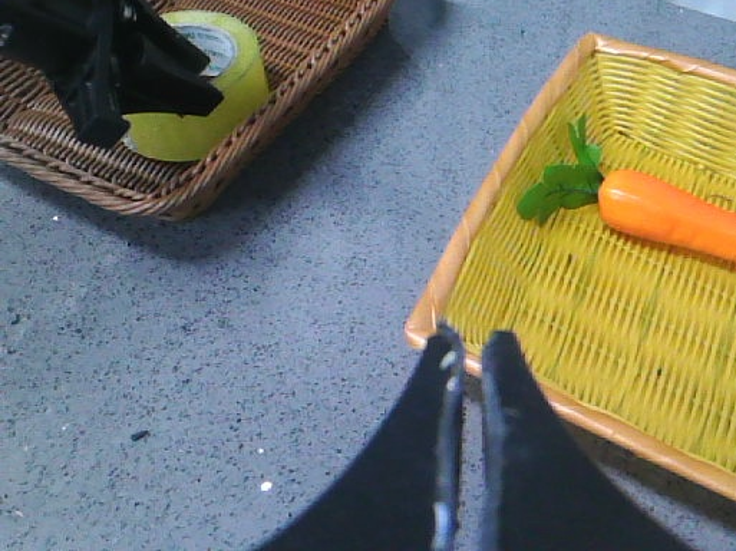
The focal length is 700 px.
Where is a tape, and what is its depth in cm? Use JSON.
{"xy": [158, 135], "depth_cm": 47.1}
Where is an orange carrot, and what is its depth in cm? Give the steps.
Location: (639, 205)
Edge pixels: (698, 251), (715, 205)
Apparent span = sqrt((715 - 698)^2 + (251 - 205)^2) = 49 px
Real span ≈ 3.0 cm
Distance = focal length * real span / apparent span = 700 * 3.0 / 49 = 42.9 cm
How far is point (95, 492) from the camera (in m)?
0.363
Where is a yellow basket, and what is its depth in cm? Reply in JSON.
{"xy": [646, 336], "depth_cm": 42.0}
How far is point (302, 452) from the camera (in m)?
0.379
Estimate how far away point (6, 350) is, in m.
0.415
